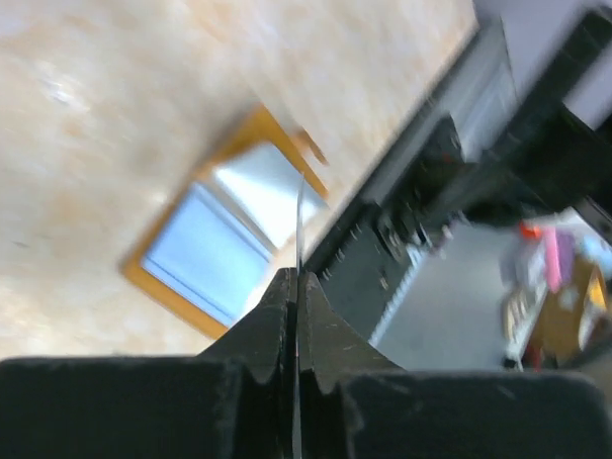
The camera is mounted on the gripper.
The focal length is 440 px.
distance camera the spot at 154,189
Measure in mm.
Roughly 291 mm from the viewpoint.
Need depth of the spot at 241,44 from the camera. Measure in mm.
327 mm from the camera.
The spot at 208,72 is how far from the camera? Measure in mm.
About 309 mm from the camera.
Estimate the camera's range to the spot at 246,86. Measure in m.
Somewhere near 0.334 m.
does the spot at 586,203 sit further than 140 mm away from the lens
Yep
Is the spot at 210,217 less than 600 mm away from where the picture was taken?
Yep
